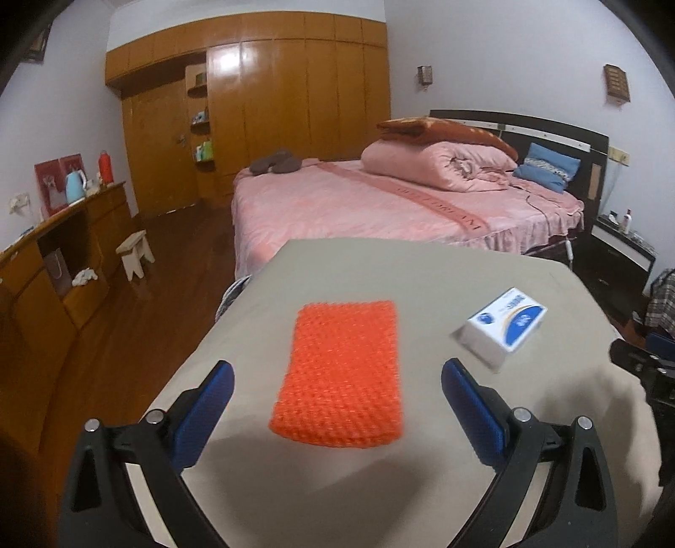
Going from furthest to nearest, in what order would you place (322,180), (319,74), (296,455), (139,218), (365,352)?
1. (139,218)
2. (319,74)
3. (322,180)
4. (365,352)
5. (296,455)

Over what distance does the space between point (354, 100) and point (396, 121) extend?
2185 millimetres

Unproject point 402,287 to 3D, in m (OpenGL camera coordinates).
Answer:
(0.084, -0.001, -0.325)

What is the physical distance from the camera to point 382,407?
17.1 centimetres

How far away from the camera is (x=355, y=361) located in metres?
0.21

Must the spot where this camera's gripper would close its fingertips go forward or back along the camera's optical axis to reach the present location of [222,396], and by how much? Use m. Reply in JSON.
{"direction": "back", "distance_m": 0.037}

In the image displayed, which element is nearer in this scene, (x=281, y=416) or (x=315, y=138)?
(x=281, y=416)

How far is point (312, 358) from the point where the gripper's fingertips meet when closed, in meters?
0.09

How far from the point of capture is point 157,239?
6.935ft

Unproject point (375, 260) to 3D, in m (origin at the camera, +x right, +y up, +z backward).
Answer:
(0.057, 0.039, -0.386)

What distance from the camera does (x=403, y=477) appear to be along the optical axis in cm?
13.7

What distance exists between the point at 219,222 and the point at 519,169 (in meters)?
2.64

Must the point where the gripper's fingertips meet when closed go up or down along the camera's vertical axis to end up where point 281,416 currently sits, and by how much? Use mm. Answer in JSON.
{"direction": "down", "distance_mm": 58}

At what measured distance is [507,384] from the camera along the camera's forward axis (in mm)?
188

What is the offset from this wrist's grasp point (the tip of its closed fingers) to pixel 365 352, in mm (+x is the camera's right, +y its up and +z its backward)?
(25, -22, -88)

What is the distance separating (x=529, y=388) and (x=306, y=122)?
3214mm

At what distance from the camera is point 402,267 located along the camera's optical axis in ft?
1.20

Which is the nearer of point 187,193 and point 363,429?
point 363,429

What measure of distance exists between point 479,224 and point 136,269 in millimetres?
1985

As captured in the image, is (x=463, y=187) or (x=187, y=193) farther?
(x=187, y=193)

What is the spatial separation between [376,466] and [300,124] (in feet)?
10.53

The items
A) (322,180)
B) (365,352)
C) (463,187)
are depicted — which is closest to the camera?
(365,352)

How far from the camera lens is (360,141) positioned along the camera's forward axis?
2.96 meters

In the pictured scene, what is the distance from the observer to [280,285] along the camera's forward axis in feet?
1.12

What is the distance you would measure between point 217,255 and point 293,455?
1.81 meters

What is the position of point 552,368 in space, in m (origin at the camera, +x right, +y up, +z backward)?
(0.226, -0.085, -0.190)

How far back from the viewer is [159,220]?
8.889 ft
